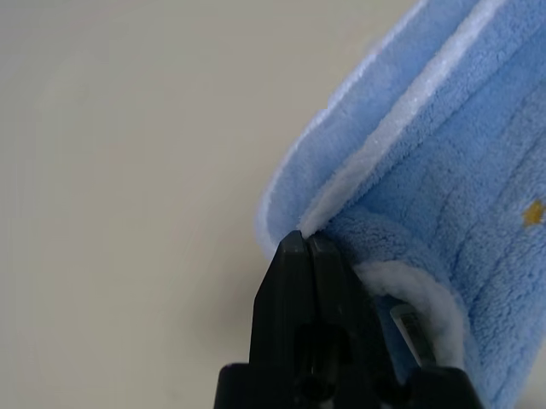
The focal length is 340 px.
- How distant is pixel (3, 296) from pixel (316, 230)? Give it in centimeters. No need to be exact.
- Estimated: 22 centimeters.
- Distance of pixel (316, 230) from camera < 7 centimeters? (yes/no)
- No
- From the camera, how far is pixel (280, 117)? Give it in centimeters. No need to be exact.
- The depth is 15 centimeters.
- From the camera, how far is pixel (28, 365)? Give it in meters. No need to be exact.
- 0.19 meters from the camera.
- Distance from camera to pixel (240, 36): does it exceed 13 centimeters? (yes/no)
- Yes
